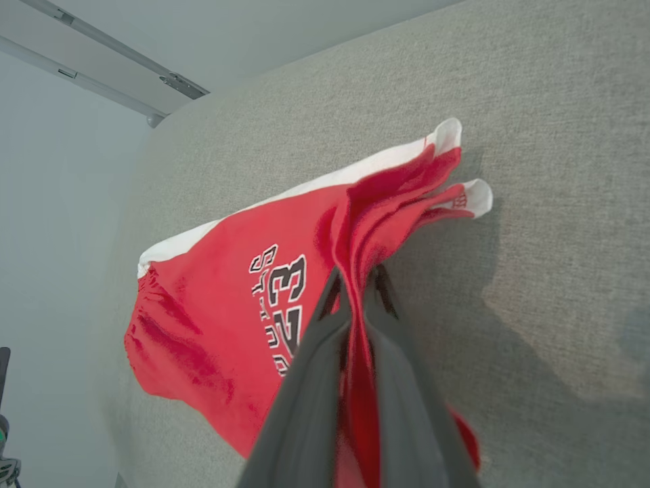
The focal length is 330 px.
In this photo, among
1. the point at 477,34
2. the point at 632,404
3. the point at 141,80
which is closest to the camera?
the point at 632,404

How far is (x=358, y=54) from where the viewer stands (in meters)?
0.22

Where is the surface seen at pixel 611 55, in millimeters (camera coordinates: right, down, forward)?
(117, -77, 124)

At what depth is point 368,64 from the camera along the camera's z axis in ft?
0.68

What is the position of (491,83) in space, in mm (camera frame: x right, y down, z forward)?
(79, -76, 152)

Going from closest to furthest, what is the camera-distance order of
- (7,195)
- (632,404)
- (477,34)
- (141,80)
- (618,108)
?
(632,404), (618,108), (477,34), (7,195), (141,80)

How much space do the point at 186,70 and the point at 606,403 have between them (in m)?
1.00

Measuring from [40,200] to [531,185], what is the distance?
102.3 centimetres

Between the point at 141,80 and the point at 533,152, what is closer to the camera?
the point at 533,152

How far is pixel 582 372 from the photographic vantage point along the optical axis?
0.11 m

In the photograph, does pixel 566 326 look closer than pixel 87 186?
Yes

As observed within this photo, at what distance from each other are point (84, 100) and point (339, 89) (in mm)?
919

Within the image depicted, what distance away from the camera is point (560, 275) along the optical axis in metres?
0.12

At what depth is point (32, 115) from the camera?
0.78 metres

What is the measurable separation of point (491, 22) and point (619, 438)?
18.8cm

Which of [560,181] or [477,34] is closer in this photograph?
[560,181]

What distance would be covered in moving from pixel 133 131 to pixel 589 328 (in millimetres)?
1090

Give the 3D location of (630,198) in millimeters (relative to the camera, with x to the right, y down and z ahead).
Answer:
(108, -16, 109)

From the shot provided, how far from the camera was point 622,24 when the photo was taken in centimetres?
12.4

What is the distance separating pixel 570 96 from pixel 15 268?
3.456 feet

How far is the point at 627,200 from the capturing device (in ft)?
0.36

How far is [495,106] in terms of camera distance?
5.82 inches

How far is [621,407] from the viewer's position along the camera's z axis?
0.10 metres
